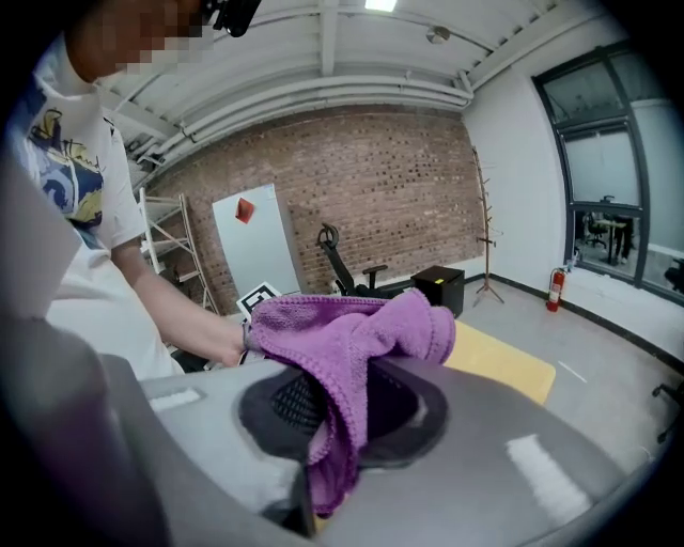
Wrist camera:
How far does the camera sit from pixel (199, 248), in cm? 152
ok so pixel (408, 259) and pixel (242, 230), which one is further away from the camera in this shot pixel (408, 259)
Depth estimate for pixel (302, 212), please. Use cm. 160
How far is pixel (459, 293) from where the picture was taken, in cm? 133
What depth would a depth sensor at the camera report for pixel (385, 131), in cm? 146
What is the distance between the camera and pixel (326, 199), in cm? 159
